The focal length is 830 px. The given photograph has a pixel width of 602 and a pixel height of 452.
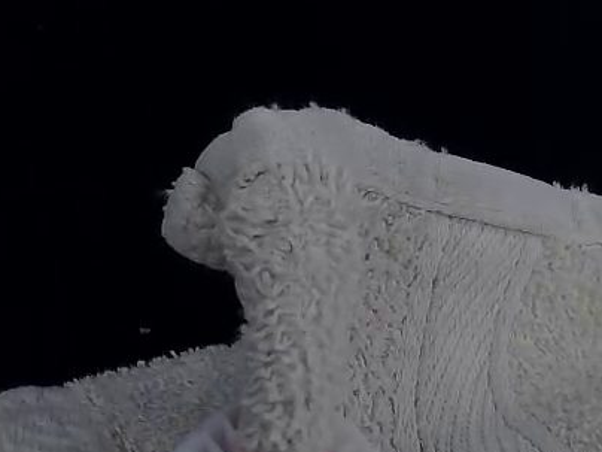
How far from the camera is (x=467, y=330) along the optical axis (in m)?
0.160

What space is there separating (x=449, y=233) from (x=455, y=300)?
14 millimetres

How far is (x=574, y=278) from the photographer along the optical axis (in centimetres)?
17.3

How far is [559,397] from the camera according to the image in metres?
0.161

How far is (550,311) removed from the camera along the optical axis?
16.8 centimetres

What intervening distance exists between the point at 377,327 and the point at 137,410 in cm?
4.7

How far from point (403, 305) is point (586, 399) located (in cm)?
4.7

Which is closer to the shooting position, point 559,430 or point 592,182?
point 559,430

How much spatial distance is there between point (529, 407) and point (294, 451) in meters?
0.067

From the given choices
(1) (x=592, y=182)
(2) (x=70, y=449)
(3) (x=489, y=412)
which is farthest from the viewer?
(1) (x=592, y=182)

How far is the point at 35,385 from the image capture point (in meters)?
0.165

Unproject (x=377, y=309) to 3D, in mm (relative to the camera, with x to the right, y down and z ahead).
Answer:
(14, 16, 153)

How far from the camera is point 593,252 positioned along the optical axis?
177mm

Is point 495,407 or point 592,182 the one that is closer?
point 495,407

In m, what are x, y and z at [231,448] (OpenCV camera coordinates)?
(-0.010, 0.031, 0.112)

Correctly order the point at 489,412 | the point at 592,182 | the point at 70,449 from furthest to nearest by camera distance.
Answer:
the point at 592,182 > the point at 489,412 > the point at 70,449

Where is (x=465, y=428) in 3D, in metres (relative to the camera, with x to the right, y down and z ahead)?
(0.032, 0.039, 0.152)

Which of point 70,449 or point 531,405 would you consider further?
point 531,405

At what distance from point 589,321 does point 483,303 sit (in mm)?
28

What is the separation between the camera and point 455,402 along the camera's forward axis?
154 mm

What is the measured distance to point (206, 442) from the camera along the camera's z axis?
4.38 inches

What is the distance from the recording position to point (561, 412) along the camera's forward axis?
159mm

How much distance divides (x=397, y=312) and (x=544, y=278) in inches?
1.49
